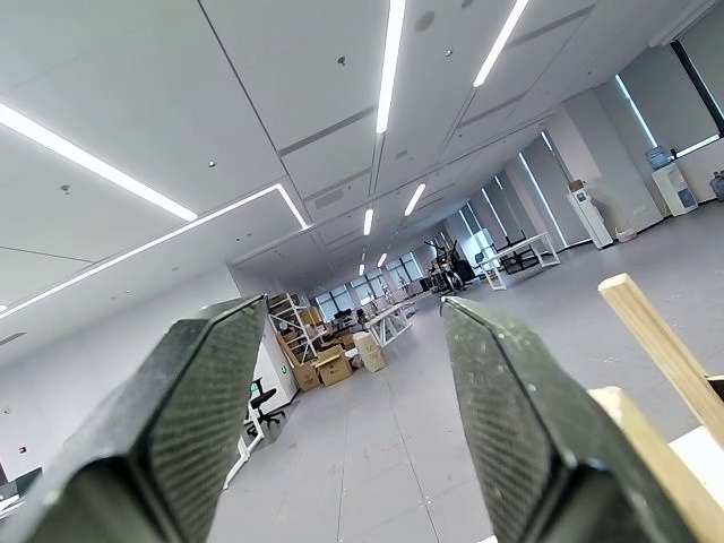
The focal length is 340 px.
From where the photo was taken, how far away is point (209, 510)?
0.069 m

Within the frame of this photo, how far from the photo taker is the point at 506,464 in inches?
2.51

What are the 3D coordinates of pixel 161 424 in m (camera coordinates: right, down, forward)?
(-0.032, 0.021, 0.054)

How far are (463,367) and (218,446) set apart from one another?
0.059m

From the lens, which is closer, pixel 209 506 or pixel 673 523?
pixel 673 523

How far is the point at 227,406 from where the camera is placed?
77 mm

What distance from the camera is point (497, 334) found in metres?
0.069

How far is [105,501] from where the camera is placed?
4.7cm

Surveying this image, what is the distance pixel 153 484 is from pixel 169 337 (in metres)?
0.026

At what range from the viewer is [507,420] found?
0.063m

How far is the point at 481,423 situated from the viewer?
2.92 inches

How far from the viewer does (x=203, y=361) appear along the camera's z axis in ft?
0.218

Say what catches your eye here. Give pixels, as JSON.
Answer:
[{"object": "leg", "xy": [658, 341]}]

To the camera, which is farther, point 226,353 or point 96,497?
point 226,353

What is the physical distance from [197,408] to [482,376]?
5.7cm

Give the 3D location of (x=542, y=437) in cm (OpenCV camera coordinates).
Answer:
(2.7, 2.2, 5.2)
